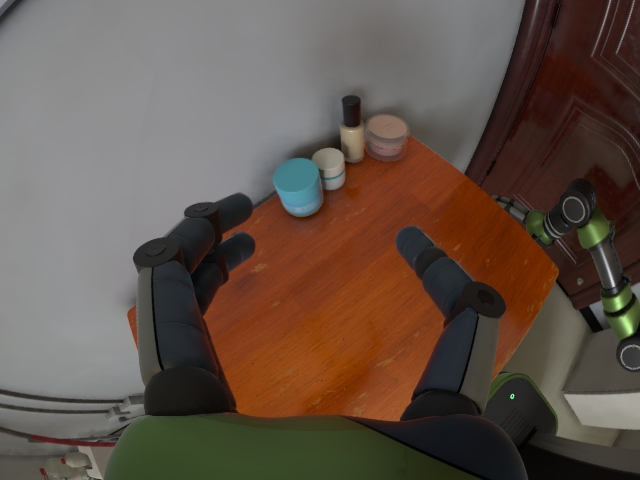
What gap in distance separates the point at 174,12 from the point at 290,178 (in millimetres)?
233

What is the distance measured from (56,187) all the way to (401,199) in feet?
1.413

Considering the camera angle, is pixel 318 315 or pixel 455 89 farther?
pixel 455 89

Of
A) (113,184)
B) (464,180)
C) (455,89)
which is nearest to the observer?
(113,184)

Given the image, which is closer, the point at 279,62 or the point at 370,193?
the point at 279,62

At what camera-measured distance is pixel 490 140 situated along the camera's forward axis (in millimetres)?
865

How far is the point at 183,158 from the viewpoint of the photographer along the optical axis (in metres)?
0.236

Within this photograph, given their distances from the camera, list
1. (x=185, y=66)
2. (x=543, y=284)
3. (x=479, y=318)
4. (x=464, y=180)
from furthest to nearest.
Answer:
(x=464, y=180), (x=543, y=284), (x=185, y=66), (x=479, y=318)

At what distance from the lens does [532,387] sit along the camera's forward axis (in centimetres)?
51.7

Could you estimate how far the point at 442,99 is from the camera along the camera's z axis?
47.9cm

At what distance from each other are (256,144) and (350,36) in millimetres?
194

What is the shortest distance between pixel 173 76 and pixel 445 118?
2.153 feet

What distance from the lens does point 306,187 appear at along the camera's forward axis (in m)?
0.286

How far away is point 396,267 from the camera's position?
0.288 metres

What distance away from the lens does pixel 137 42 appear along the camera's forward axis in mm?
115

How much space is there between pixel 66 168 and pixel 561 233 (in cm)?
75.9

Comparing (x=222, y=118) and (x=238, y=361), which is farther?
(x=238, y=361)

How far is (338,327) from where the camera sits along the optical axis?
265mm

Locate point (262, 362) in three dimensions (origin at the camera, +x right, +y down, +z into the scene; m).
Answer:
(-0.068, 0.144, 0.256)

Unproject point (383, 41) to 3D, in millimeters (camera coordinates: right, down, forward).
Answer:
(94, -294, 267)

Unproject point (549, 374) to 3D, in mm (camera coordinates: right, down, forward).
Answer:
(1141, 669, 684)

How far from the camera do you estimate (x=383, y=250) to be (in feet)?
0.986

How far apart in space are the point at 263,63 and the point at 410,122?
37.7 centimetres
